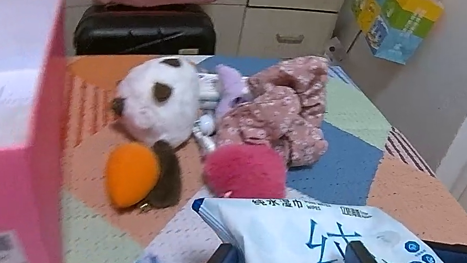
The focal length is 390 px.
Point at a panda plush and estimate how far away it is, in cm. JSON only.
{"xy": [157, 98], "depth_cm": 29.2}
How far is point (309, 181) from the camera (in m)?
0.344
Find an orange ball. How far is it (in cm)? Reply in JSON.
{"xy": [131, 165], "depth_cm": 25.9}
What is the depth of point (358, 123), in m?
0.443
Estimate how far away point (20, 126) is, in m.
0.242
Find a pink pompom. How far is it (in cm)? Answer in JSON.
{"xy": [247, 172], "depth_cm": 28.8}
